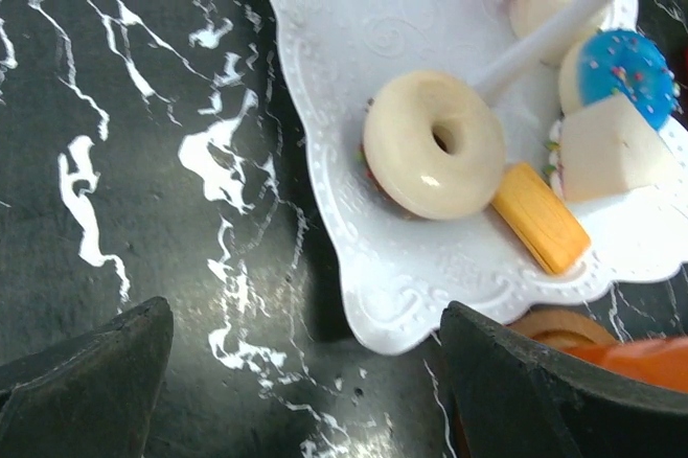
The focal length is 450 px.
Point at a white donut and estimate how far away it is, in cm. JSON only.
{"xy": [432, 143], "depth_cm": 18.9}
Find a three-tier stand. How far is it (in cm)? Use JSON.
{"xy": [380, 293], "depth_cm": 18.1}
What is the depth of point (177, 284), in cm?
17.6
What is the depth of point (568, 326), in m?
0.22
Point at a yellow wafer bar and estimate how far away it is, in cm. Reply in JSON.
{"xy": [539, 216], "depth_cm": 22.1}
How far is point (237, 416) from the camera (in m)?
0.17
